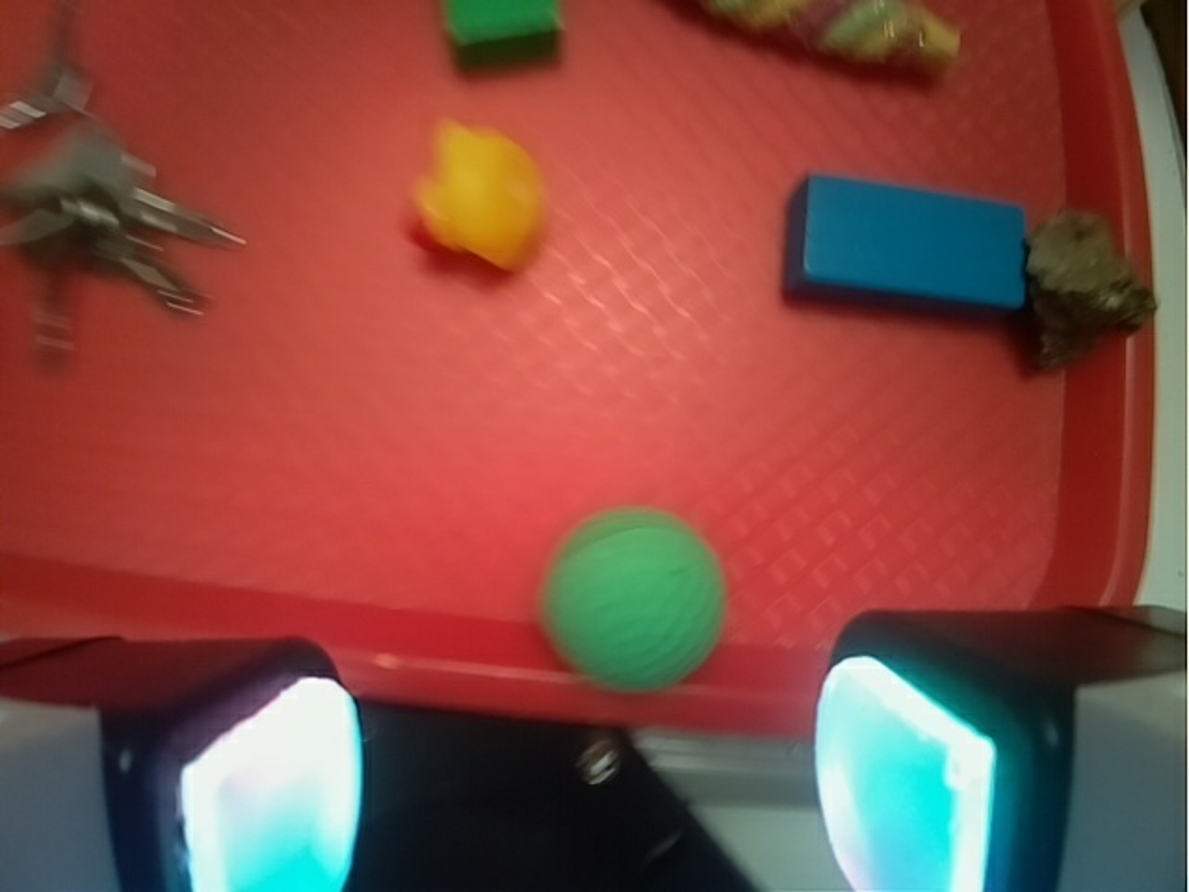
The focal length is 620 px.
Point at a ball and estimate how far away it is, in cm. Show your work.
Location: (636, 601)
Edges: (543, 600), (725, 600)
Apparent size = 725 - 543 = 182 px
Physical size ~ 4.3 cm
Distance = focal length * physical size / apparent size = 620 * 4.3 / 182 = 14.6 cm
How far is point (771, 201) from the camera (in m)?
0.172
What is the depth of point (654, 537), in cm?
14.0
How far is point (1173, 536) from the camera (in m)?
0.177
